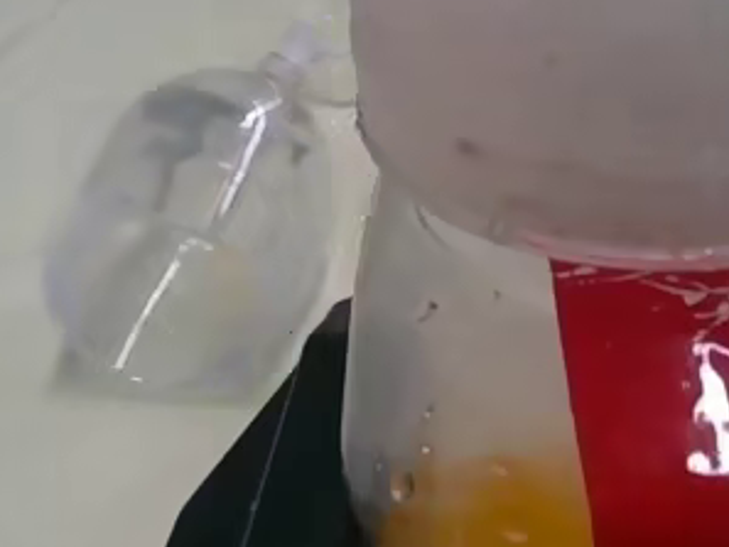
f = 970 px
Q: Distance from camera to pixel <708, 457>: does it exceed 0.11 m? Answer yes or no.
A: no
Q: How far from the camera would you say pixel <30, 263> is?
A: approximately 0.291 m
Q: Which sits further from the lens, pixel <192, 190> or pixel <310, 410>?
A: pixel <192, 190>
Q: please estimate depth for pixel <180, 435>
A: approximately 0.238 m
